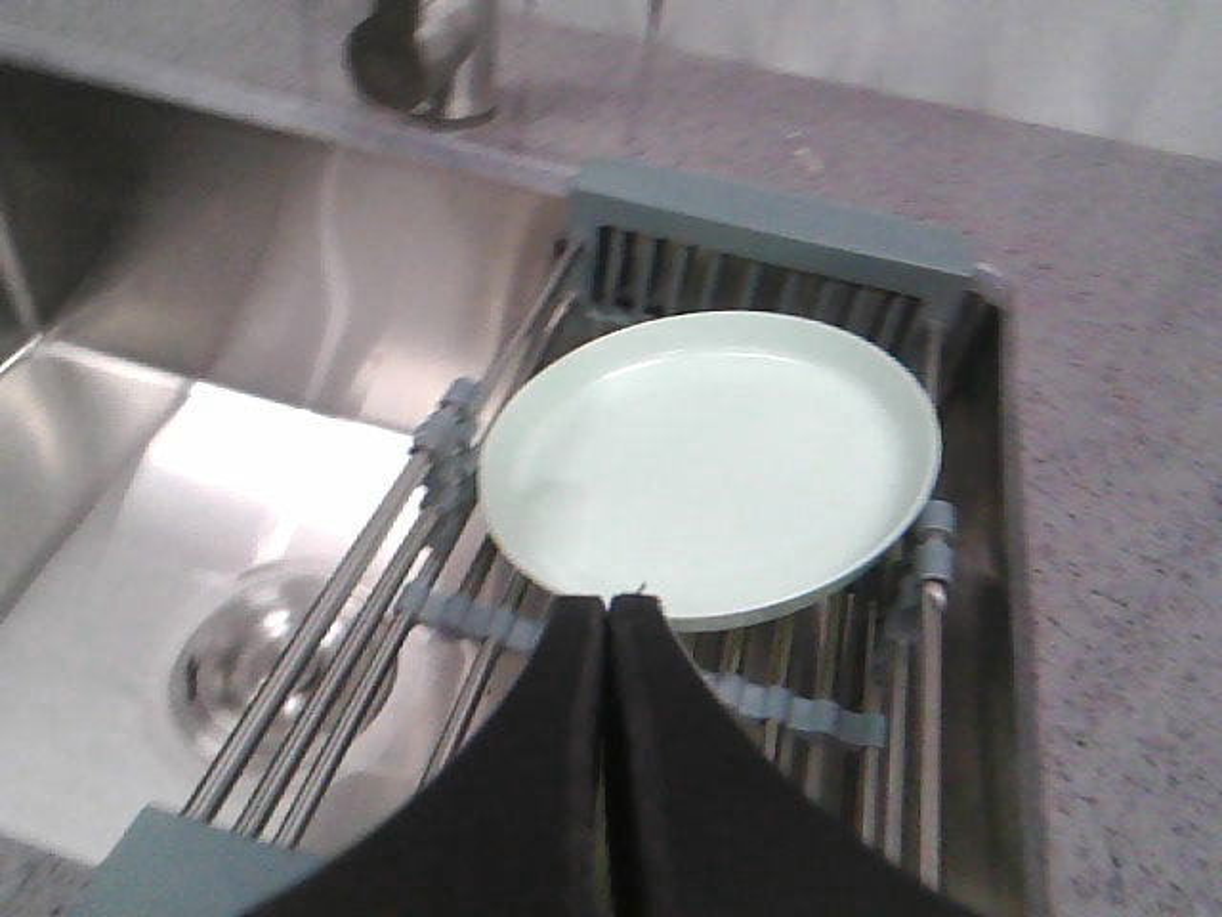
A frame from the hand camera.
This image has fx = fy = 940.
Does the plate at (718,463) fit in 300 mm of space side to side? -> Yes
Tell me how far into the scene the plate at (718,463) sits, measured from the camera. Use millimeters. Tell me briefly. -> Depth: 386 mm.
